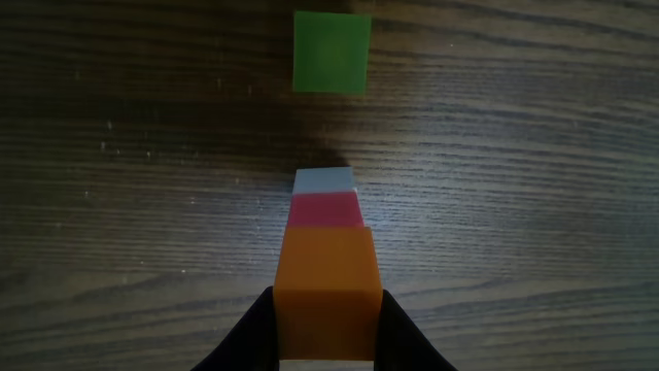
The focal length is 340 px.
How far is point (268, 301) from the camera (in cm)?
8.5
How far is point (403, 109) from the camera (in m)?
0.147
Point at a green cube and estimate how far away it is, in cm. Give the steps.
Pixel: (330, 52)
Endpoints: (294, 50), (368, 54)
Size in pixels = √((368 − 294)² + (54 − 50)²) = 74 px
Real size ≈ 2.5 cm
Distance = focal length × real size ÷ size in pixels = 340 × 2.5 ÷ 74 = 11.5 cm
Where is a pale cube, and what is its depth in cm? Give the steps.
Pixel: (323, 180)
Endpoints: (295, 181), (354, 178)
Size in pixels = √((354 − 295)² + (181 − 178)²) = 59 px
Real size ≈ 2.4 cm
Distance = focal length × real size ÷ size in pixels = 340 × 2.4 ÷ 59 = 13.8 cm
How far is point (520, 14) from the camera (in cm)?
13.4
